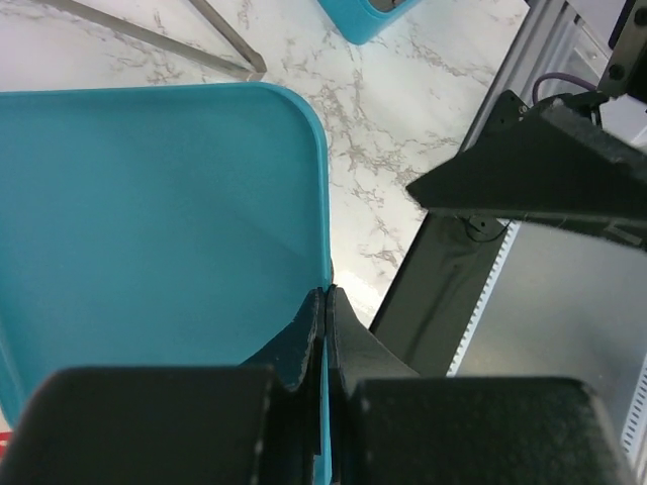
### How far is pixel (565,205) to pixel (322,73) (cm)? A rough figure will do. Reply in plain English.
Roughly 36cm.

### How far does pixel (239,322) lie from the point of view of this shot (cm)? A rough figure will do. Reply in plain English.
Maybe 16cm.

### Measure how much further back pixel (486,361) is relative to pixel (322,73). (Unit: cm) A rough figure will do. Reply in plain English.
7cm behind.

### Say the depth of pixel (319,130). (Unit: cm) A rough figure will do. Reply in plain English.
Looks like 13cm.

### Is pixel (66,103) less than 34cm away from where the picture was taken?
yes

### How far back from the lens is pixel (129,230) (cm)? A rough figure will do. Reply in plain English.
16cm, roughly.

